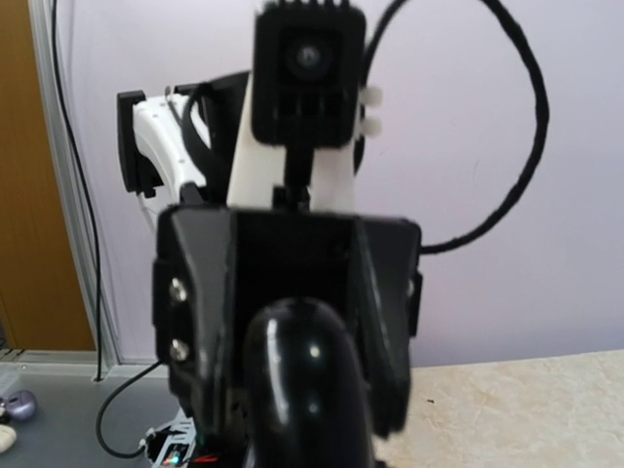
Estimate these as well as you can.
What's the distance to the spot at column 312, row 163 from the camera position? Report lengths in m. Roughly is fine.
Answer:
0.18m
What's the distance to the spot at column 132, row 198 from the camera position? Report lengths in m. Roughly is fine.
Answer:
0.75m
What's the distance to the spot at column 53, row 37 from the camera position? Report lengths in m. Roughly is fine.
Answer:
0.65m
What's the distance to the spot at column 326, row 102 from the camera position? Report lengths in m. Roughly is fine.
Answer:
0.16m
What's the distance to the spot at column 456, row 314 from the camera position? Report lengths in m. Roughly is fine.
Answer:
0.78m
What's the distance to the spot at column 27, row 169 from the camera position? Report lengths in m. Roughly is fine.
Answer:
1.27m
